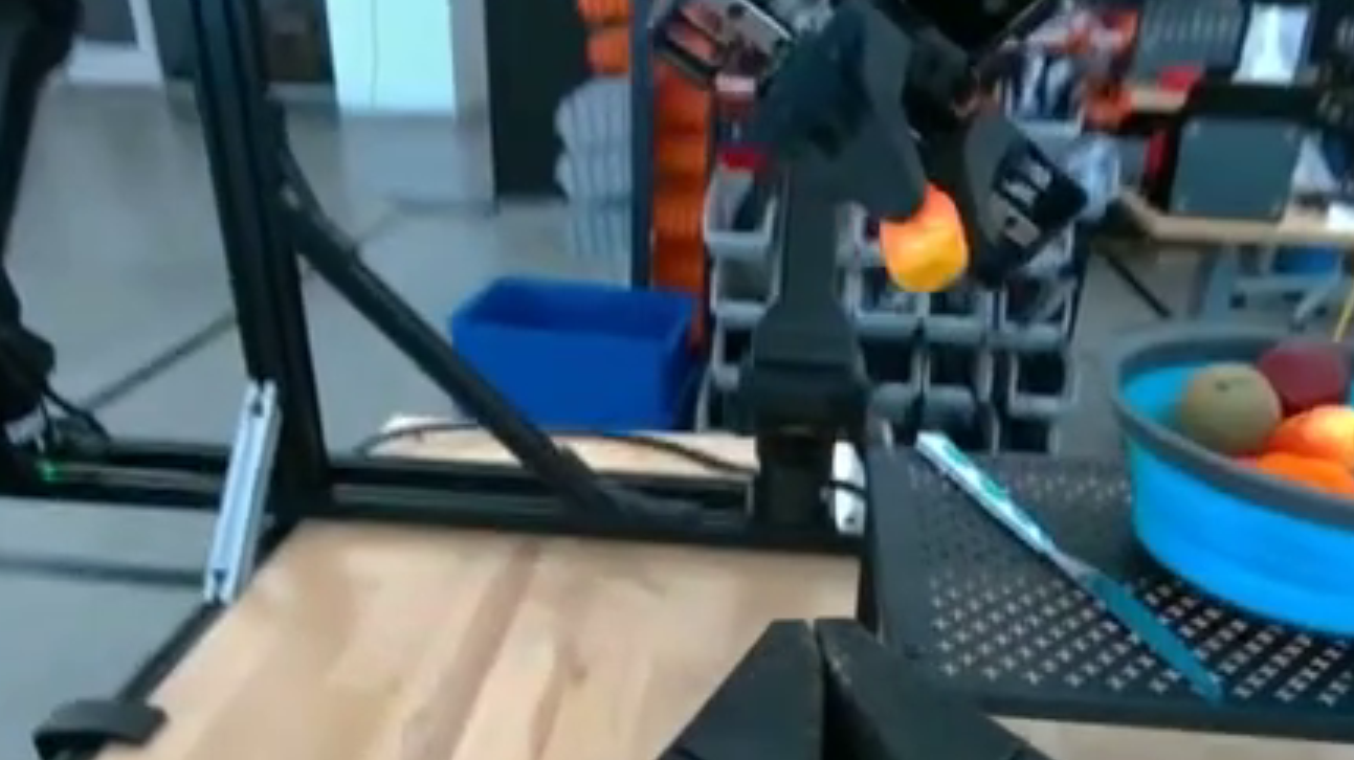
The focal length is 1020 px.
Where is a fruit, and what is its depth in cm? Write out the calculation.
Position in the image: (1229, 412)
Endpoints: (1176, 409), (1280, 409)
Apparent size = 1280 − 1176 = 104 px
Real size ≈ 4.5 cm
Depth = focal length × real size ÷ apparent size = 1020 × 4.5 ÷ 104 = 44.1 cm
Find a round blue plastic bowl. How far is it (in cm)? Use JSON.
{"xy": [1349, 570], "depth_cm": 38.3}
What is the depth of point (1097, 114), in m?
2.15
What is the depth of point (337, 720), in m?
0.56
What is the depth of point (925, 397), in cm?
238.4
